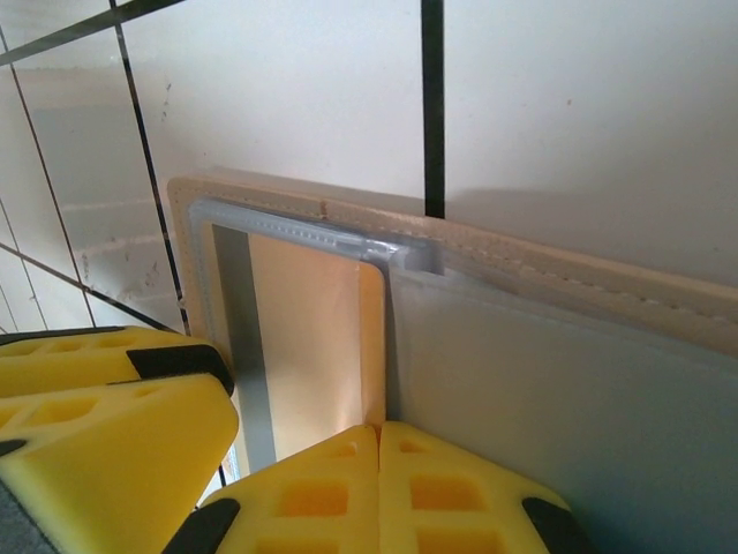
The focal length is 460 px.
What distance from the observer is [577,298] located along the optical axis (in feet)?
0.198

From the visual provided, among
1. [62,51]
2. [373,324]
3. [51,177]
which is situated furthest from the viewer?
[51,177]

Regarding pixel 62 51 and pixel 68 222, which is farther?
pixel 68 222

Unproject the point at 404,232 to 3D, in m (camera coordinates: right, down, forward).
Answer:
(0.006, -0.009, 0.079)

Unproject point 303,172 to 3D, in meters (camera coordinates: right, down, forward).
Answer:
(-0.013, -0.023, 0.094)

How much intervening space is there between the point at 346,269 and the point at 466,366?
26mm

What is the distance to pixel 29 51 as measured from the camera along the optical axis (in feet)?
0.548

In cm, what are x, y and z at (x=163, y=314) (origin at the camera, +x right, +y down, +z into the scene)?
(-7.5, 1.2, 16.5)

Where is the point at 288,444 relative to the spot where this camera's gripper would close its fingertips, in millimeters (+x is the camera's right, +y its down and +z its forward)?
(-23, 8, 24)

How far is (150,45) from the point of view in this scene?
115mm

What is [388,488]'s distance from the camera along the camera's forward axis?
0.215 ft

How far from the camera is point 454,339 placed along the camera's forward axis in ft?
0.235

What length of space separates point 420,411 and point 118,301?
16.1 cm

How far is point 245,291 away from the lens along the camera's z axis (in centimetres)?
10.6

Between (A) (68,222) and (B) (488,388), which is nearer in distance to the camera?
(B) (488,388)

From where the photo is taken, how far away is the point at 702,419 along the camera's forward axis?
0.053 meters

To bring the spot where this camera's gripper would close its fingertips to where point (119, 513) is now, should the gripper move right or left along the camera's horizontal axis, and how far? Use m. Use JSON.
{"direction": "left", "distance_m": 0.046}

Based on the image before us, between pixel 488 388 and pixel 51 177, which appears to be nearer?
pixel 488 388

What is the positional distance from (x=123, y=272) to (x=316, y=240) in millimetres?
125

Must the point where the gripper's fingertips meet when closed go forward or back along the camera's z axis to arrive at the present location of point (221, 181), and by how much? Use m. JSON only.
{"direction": "forward", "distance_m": 0.020}

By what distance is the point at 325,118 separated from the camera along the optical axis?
8.6cm

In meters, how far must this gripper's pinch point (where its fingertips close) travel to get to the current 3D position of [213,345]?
0.062

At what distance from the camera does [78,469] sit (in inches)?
2.89

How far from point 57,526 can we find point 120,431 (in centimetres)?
1.6

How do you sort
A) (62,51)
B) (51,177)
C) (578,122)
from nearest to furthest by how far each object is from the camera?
(578,122) < (62,51) < (51,177)
